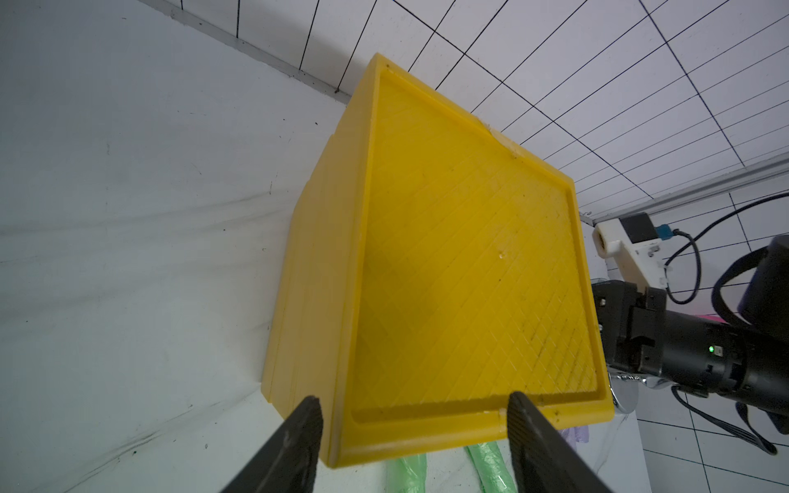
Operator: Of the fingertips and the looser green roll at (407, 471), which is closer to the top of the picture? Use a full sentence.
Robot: The fingertips are closer to the top edge than the looser green roll at (407, 471).
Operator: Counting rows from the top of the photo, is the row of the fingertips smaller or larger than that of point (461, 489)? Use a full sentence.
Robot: The row number is smaller for the fingertips.
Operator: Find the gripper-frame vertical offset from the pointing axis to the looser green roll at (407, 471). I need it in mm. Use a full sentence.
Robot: The gripper's vertical error to the looser green roll at (407, 471), expressed in its own frame, is 243 millimeters down.
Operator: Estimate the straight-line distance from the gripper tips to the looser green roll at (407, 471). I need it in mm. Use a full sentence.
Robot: The looser green roll at (407, 471) sits 262 millimeters from the gripper's fingertips.
